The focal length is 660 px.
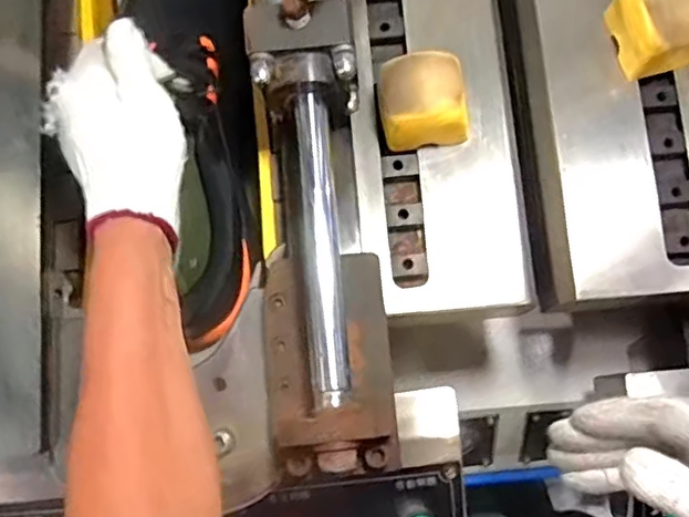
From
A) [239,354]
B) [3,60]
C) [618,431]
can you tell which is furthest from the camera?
[3,60]

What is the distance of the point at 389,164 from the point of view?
1.714 feet

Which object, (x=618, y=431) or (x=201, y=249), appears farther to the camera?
(x=201, y=249)

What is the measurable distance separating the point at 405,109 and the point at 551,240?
15.9 centimetres

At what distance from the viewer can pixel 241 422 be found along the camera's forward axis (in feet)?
1.555

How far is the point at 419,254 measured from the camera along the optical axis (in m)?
0.510

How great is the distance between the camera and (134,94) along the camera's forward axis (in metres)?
0.422

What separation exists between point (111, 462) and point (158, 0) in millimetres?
399

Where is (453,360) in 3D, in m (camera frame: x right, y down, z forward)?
(0.120, 0.111, 0.713)

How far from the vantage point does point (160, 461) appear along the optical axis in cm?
35.0

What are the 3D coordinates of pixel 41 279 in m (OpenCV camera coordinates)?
(-0.220, 0.016, 0.494)

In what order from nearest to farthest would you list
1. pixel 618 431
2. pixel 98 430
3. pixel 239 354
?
pixel 98 430
pixel 618 431
pixel 239 354

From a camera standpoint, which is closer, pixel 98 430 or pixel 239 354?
pixel 98 430

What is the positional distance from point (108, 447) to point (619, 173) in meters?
0.405

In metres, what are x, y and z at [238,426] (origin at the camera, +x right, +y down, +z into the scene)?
(-0.075, 0.120, 0.472)

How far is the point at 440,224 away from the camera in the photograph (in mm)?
510

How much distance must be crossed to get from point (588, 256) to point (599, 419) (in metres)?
0.143

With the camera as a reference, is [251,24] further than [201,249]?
No

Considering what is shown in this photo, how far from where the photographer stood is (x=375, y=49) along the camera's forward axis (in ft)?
1.813

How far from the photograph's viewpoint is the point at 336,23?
1.393ft

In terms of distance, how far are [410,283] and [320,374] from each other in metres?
0.125

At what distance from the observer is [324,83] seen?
1.431 ft

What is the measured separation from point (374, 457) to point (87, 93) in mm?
284
